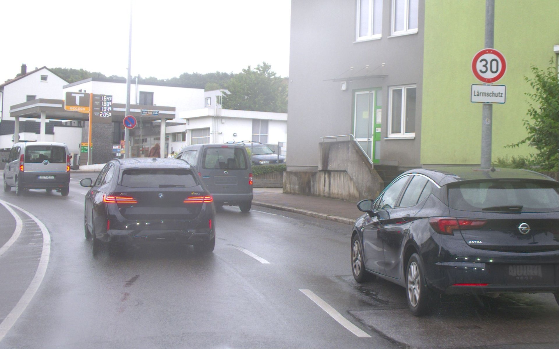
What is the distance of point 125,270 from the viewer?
45.3 ft

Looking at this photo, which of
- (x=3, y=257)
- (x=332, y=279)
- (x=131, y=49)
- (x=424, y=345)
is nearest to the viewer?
(x=424, y=345)

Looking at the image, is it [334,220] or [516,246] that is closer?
[516,246]

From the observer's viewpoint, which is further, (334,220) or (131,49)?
(131,49)

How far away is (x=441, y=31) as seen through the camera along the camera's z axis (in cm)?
2613

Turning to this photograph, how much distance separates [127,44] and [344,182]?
16554 millimetres

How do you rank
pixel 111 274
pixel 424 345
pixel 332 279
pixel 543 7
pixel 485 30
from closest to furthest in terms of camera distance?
pixel 424 345, pixel 332 279, pixel 111 274, pixel 543 7, pixel 485 30

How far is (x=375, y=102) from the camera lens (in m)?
32.7

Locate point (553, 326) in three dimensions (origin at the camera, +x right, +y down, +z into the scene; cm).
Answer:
(244, 136, 882)

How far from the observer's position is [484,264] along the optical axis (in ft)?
28.6

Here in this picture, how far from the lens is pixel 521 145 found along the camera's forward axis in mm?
23833

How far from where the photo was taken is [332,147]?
3254 centimetres

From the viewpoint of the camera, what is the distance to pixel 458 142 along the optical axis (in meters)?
25.5

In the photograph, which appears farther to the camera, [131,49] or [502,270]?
[131,49]

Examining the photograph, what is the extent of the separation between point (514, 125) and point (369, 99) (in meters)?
9.51

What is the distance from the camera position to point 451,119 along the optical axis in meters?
25.8

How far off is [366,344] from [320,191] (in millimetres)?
25294

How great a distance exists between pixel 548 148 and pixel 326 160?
14550 millimetres

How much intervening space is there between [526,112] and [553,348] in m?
15.7

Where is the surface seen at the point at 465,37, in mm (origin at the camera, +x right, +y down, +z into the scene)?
(4786, -3393, 25484)

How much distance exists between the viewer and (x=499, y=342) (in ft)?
28.6

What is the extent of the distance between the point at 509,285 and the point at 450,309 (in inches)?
21.8

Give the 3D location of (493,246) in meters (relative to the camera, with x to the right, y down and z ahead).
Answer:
(1.92, 0.66, 8.84)
